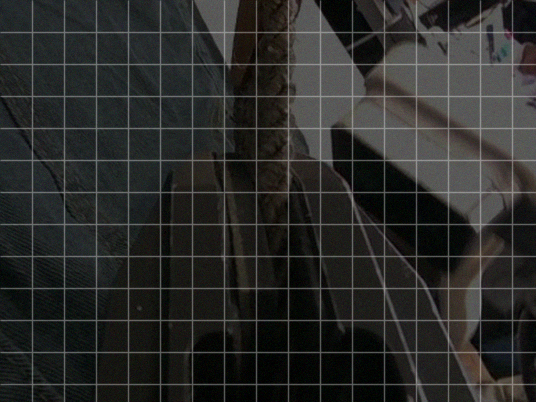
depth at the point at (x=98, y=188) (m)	0.200
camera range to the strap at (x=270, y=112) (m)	0.073
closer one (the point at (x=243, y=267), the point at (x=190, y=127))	point at (x=243, y=267)
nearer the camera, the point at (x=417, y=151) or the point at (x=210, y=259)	point at (x=210, y=259)
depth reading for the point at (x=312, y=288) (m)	0.062
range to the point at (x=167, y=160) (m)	0.244
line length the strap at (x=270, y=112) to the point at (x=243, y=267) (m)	0.022
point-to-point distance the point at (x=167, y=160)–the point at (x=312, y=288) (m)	0.191
